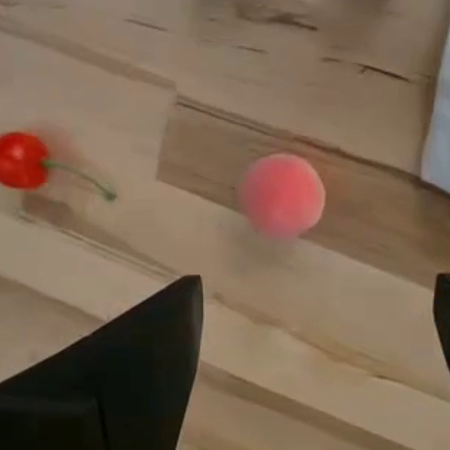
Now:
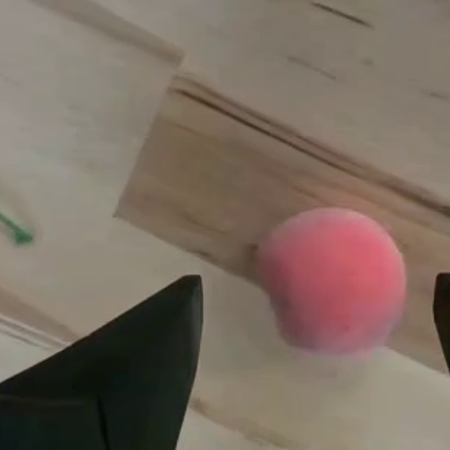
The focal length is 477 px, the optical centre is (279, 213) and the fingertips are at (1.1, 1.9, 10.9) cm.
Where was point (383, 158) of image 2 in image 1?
[291, 125]
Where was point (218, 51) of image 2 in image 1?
[192, 79]
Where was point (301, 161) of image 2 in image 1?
[249, 133]
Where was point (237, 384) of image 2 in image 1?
[240, 280]
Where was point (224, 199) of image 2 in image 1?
[213, 161]
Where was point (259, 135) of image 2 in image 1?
[224, 122]
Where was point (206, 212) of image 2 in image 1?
[205, 170]
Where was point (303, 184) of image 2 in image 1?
[253, 147]
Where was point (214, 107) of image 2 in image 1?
[198, 110]
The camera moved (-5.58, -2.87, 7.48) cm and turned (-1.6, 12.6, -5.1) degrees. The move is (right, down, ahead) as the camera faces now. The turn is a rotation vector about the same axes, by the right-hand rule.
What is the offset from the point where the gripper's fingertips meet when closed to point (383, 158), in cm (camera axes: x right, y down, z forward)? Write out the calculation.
Same point in image 1: (291, 125)
Lens distortion: small
With the camera's turn undone = (291, 125) rotated by (1.6, -12.6, 5.1) degrees = (193, 106)
Disparity in x = 193 - 383 = -190 px
Pixels from centre = 193 - 279 = -86 px
Depth = (focal length × move right - pixels from centre × move ahead) / disparity = (477 × (-5.58) - (-86) × 7.48) / (-190) = (-2661.66 - (-643.28)) / (-190) = -2018.38 / (-190) = 10.6 cm
Right of the camera = (x - centre x) × depth / focal length = (383 - 279) × 10.6 / 477 = 2.3 cm
Down from the camera = (y - centre y) × depth / focal length = (158 - 213) × 10.6 / 477 = -1.2 cm
Offset = (right, down, depth) - fingertips = (2.3, -1.2, 10.6) - (1.1, 1.9, 10.9) = (1.2, -3.1, -0.3) cm
Between the fingers? no
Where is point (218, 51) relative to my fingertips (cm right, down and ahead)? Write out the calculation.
Same point in image 1: (192, 79)
Lens distortion: small
With the camera's turn undone = (192, 79) rotated by (1.6, -12.6, 5.1) degrees = (90, 42)
Disparity in x = 90 - 218 = -128 px
Pixels from centre = 90 - 279 = -189 px
Depth = (focal length × move right - pixels from centre × move ahead) / disparity = (477 × (-5.58) - (-189) × 7.48) / (-128) = (-2661.66 - (-1413.72)) / (-128) = -1247.94 / (-128) = 9.7 cm
Right of the camera = (x - centre x) × depth / focal length = (218 - 279) × 9.7 / 477 = -1.2 cm
Down from the camera = (y - centre y) × depth / focal length = (51 - 213) × 9.7 / 477 = -3.3 cm
Offset = (right, down, depth) - fingertips = (-1.2, -3.3, 9.7) - (1.1, 1.9, 10.9) = (-2.3, -5.2, -1.2) cm
Between the fingers? no
